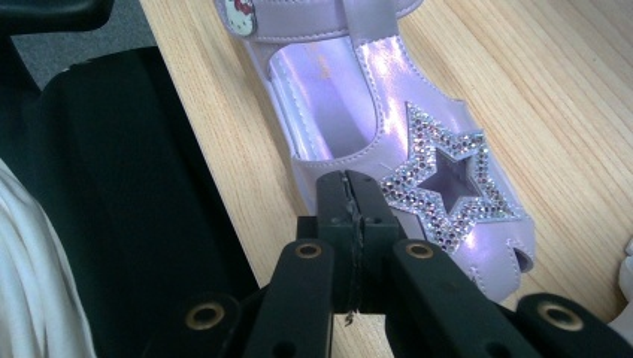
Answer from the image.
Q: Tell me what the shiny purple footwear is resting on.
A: The shiny purple sandal is resting on a light wood-grain table.
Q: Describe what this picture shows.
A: A black gripper is positioned over a shiny lilac sandal with a sparkly star on a light wooden surface, with a dark chair-like object and white fabric at the left.
Q: So is the lilac star sandal at (387, 127) further from the camera than 5 inches, would you say? Answer yes or no.
A: No.
Q: Could you check if point (153, 82) is closer to the camera than 20 inches? Answer yes or no.
A: Yes.
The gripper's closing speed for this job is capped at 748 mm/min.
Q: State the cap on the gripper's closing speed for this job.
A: The gripper's closing speed is capped at 748 mm/min.
